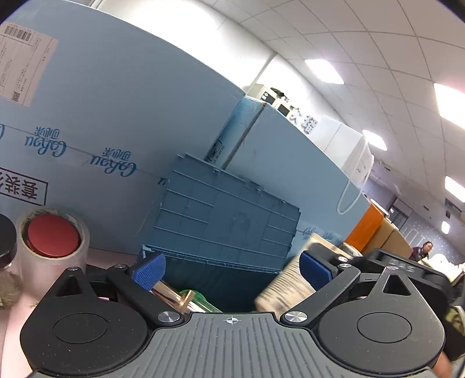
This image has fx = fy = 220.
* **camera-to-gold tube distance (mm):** 198
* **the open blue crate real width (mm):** 103
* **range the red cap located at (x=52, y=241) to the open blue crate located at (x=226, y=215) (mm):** 194
